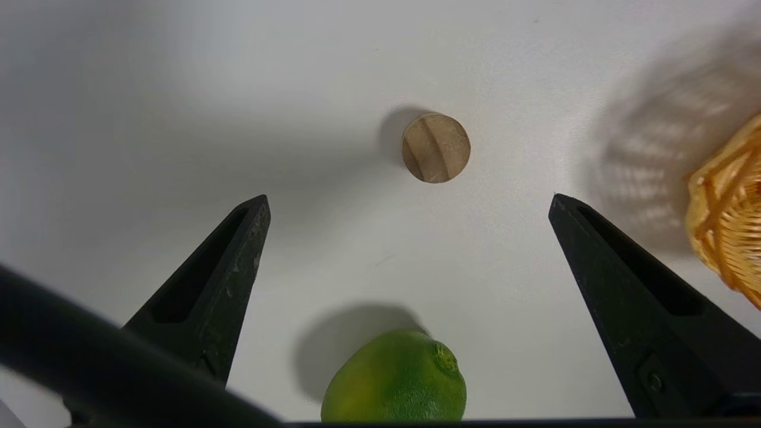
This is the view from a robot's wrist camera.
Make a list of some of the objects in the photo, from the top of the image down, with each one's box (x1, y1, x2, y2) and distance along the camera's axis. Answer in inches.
- wooden cylinder: [402, 114, 471, 183], 7.1 in
- wicker basket: [685, 115, 761, 310], 6.2 in

